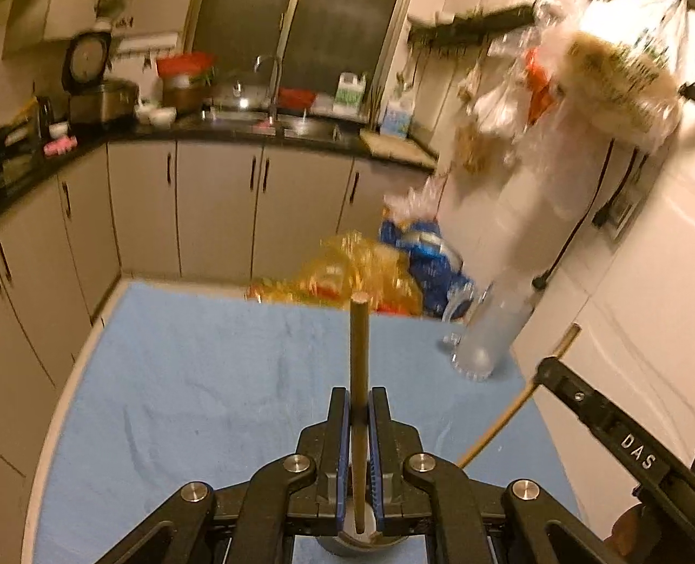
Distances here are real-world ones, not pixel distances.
<question>How far would I have to move to get from the point at (x=283, y=132) to the point at (x=286, y=183) in a straight line? Answer in a sentence.</question>
<answer>The distance separating the point at (x=283, y=132) and the point at (x=286, y=183) is roughly 22 centimetres.</answer>
<question>Range to the point at (x=492, y=233)? Answer in a sentence.</question>
<answer>The point at (x=492, y=233) has a depth from the camera of 89 centimetres.</answer>
<question>Locate the dark perforated holder cup with one point. (Use "absent" if it's out of view.)</question>
<answer>(x=358, y=543)</answer>
<question>Find a blue cloth and give the pixel. (Use "absent" if it's out of view.)</question>
<answer>(x=189, y=373)</answer>
<question>Find the distance between the single wooden chopstick at (x=358, y=383) and the camera. Answer in a sentence. (Use "absent" if it's out of view.)</question>
<answer>The single wooden chopstick at (x=358, y=383) is at a depth of 11 centimetres.</answer>
